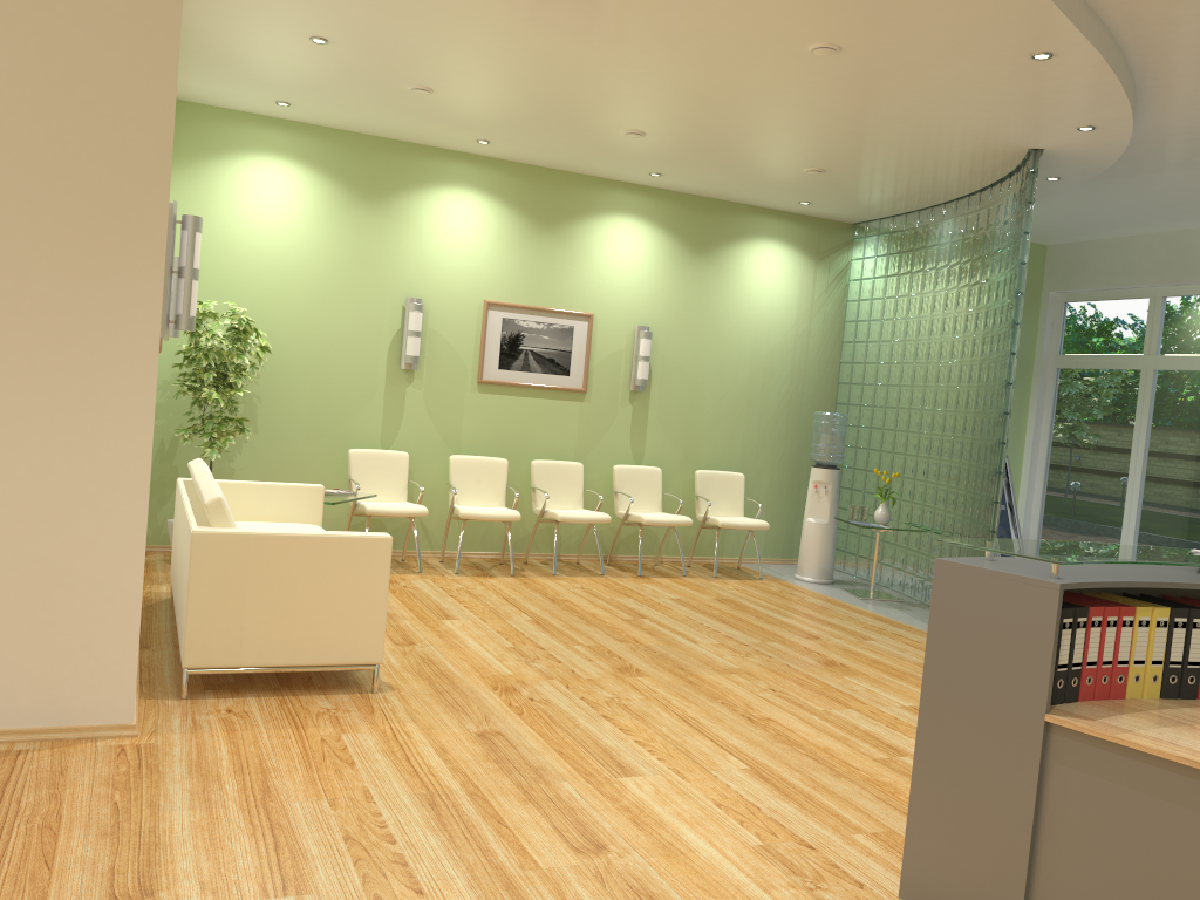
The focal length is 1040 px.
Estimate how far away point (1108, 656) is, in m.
3.192
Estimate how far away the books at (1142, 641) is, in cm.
325.9
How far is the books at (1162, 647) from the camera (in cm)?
328.0
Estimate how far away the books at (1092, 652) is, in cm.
319.3
